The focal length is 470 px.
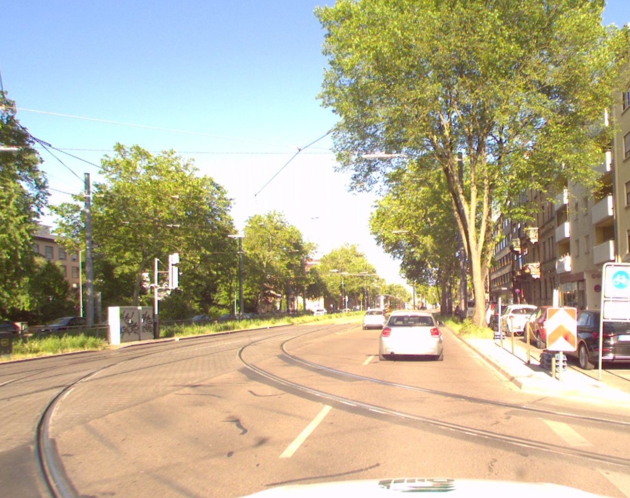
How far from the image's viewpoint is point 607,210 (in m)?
26.9

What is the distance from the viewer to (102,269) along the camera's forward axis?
67.8 metres

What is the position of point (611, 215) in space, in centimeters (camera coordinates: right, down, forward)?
(1876, -219, 2717)

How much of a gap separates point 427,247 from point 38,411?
1729 inches

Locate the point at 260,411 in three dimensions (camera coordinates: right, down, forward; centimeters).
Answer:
(-74, 231, 685)

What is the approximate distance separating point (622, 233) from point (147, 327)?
2712cm

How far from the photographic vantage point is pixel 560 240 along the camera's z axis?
38.2m

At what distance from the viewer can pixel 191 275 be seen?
47.8 meters

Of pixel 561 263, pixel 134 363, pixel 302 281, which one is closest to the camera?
pixel 134 363

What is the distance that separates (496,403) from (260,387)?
434cm

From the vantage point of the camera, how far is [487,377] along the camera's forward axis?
8.53m

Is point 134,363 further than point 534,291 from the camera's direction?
No

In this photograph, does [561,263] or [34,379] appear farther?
[561,263]

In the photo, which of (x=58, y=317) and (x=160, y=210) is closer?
(x=160, y=210)

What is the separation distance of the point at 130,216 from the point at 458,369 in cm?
4505

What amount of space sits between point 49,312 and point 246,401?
196ft

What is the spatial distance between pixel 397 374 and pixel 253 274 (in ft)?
204

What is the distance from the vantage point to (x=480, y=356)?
1239cm

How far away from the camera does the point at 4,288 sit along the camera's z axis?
5454 centimetres

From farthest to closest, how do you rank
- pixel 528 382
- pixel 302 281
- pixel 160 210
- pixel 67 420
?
1. pixel 302 281
2. pixel 160 210
3. pixel 528 382
4. pixel 67 420

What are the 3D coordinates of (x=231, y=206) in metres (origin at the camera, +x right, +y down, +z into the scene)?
(-8.71, -4.50, 57.27)

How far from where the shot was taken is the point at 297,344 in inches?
737

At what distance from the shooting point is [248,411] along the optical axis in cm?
679
